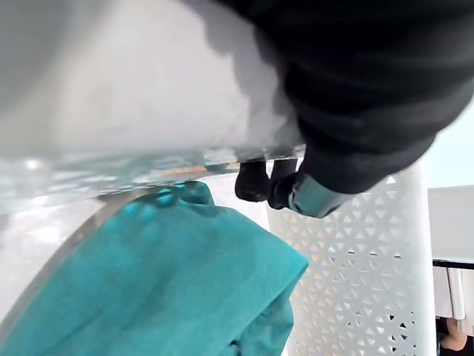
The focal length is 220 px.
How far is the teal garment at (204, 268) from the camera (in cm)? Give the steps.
True size ≈ 16.5 cm
Edge pixels: (42, 268), (306, 268)
Apparent size = 306 − 42 = 264 px
Distance from the camera = focal length × true size ÷ apparent size = 220 × 16.5 ÷ 264 = 13.8 cm
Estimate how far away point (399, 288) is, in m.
0.17
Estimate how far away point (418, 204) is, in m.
0.15
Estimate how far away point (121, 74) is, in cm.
4.2
